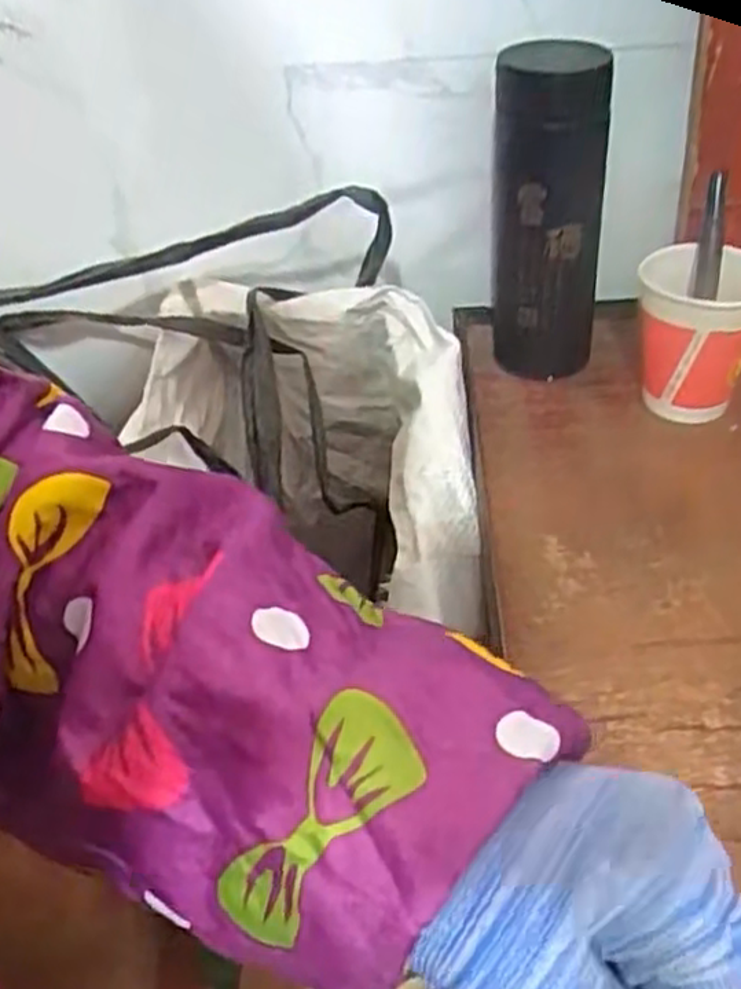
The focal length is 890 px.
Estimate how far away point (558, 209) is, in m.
0.522
